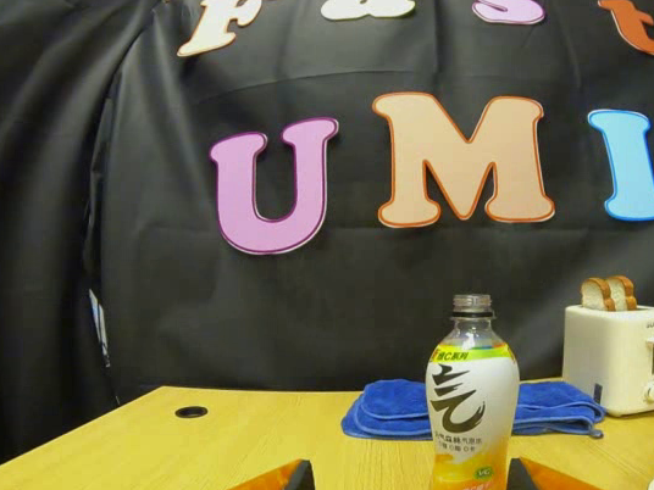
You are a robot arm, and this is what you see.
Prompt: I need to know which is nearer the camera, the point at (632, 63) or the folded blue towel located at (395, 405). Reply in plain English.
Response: That's the folded blue towel located at (395, 405).

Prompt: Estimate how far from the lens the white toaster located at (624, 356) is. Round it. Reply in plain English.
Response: Roughly 39 centimeters.

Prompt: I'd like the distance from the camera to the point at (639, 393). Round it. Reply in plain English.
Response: The depth is 36 centimeters.

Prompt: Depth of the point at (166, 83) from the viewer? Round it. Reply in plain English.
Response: Maybe 84 centimeters.

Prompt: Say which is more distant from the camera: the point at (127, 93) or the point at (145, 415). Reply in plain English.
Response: The point at (127, 93) is more distant.

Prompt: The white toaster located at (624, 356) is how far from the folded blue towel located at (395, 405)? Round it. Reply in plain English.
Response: Roughly 33 centimeters.

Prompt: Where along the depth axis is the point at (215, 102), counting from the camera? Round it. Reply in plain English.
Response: Depth: 83 centimeters.

